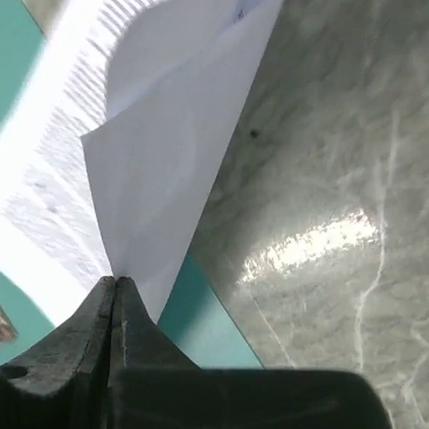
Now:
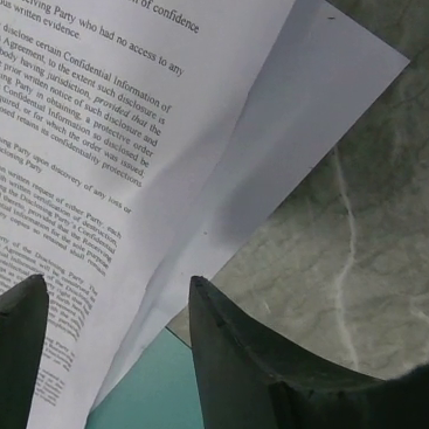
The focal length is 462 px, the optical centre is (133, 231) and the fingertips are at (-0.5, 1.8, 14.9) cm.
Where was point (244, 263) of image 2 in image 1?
[296, 268]
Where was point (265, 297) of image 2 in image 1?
[306, 298]
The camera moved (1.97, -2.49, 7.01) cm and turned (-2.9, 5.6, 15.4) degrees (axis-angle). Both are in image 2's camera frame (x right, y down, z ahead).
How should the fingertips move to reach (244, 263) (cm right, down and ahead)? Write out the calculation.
In image 1: (296, 268)
Lens distortion: small
Without the rotation = (296, 268) rotated by (2.9, -5.6, -15.4) degrees = (248, 207)
Parallax in y = 207 - 263 = -56 px
Pixels from centre = 207 - 231 = -24 px
Depth = (focal length * move down - pixels from centre * move ahead) / parallax = (462 * (-2.49) - (-24) * 7.01) / (-56) = (-1150.38 - (-168.24)) / (-56) = -982.14 / (-56) = 17.5 cm
Right of the camera = (x - centre x) * depth / focal length = (244 - 133) * 17.5 / 462 = 4.2 cm
Down from the camera = (y - centre y) * depth / focal length = (263 - 231) * 17.5 / 462 = 1.2 cm
Offset = (right, down, depth) - fingertips = (4.2, 1.2, 17.5) - (-0.5, 1.8, 14.9) = (4.7, -0.6, 2.6) cm
If I closed now, would that point be between the fingertips? no
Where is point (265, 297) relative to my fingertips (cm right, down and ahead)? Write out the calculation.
In image 1: (306, 298)
Lens distortion: small
Without the rotation = (306, 298) rotated by (2.9, -5.6, -15.4) degrees = (264, 232)
Parallax in y = 232 - 297 = -65 px
Pixels from centre = 232 - 231 = 1 px
Depth = (focal length * move down - pixels from centre * move ahead) / parallax = (462 * (-2.49) - 1 * 7.01) / (-65) = (-1150.38 - 7.01) / (-65) = -1157.39 / (-65) = 17.8 cm
Right of the camera = (x - centre x) * depth / focal length = (265 - 133) * 17.8 / 462 = 5.1 cm
Down from the camera = (y - centre y) * depth / focal length = (297 - 231) * 17.8 / 462 = 2.5 cm
Offset = (right, down, depth) - fingertips = (5.1, 2.5, 17.8) - (-0.5, 1.8, 14.9) = (5.6, 0.7, 2.9) cm
If I closed now, would that point be between the fingertips? no
